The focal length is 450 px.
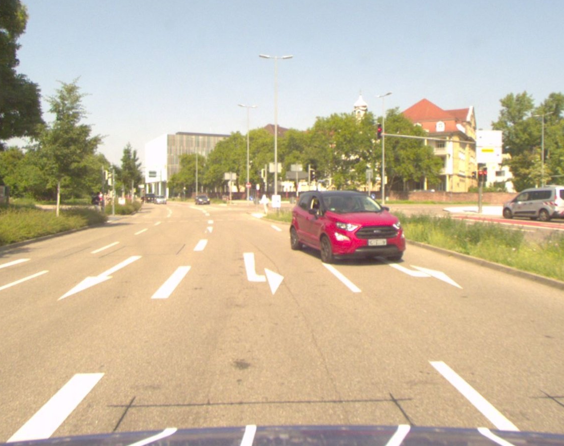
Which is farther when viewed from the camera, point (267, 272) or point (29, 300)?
point (267, 272)

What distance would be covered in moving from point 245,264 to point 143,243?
6265 mm

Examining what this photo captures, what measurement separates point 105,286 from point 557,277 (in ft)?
25.5

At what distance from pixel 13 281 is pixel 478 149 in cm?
3225

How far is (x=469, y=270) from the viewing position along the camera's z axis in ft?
31.7

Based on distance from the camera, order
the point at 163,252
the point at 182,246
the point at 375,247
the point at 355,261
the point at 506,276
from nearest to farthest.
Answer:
1. the point at 506,276
2. the point at 375,247
3. the point at 355,261
4. the point at 163,252
5. the point at 182,246

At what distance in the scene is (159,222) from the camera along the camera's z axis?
2621 cm

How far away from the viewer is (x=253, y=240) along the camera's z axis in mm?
16032

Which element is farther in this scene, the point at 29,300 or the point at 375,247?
the point at 375,247

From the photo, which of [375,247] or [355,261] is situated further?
[355,261]

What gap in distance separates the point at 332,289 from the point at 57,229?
1355cm

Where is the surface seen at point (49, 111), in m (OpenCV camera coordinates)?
(-10.59, -5.08, 19.59)

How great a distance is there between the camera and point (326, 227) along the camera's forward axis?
10.2 m

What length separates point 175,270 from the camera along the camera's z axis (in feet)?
33.3

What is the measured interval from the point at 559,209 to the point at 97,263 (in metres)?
21.9

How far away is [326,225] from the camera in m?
10.2

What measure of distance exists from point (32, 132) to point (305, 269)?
16547mm

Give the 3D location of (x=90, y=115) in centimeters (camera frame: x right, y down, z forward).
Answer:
(-895, -498, 2011)

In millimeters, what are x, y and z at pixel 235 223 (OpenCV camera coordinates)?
(-2648, 0, 24353)

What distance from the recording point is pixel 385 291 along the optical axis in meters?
7.77

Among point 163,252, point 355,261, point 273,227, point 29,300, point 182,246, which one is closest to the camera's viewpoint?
point 29,300

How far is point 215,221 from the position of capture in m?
26.3

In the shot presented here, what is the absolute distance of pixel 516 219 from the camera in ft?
86.4
